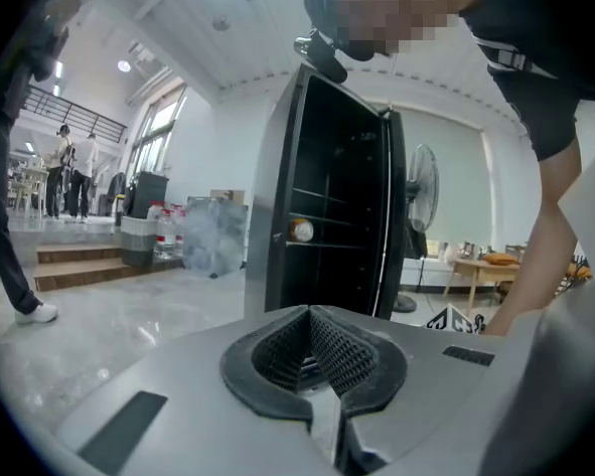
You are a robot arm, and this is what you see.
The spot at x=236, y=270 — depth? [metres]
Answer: About 1.70 m.
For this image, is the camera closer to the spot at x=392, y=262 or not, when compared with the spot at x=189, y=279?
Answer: yes
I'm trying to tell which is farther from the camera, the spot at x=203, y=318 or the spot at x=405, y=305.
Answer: That's the spot at x=405, y=305.
